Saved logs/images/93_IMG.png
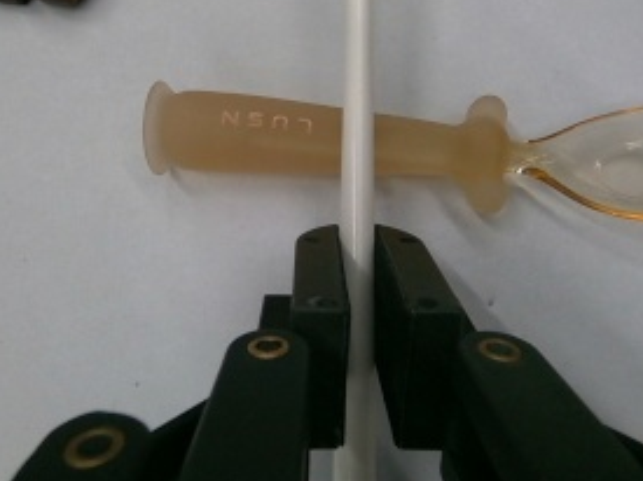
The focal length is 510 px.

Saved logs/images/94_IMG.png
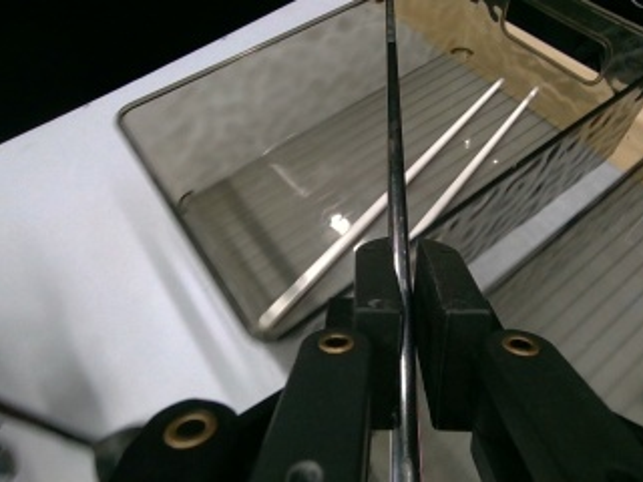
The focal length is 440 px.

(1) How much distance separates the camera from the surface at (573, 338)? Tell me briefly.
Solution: Looks like 21.5 cm.
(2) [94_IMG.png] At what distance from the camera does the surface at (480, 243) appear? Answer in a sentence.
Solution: Its depth is about 23.4 cm.
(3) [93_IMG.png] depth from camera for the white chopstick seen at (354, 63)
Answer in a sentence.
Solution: The camera is 11.4 cm from the white chopstick seen at (354, 63).
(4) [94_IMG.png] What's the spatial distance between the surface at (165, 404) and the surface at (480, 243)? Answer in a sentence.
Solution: That's roughly 18.7 cm.
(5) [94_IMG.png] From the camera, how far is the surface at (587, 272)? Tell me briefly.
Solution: 23.3 cm from the camera.
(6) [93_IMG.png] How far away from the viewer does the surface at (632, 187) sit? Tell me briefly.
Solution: Maybe 11.7 cm.
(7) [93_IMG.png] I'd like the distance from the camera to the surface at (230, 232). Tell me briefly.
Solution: Depth: 11.6 cm.
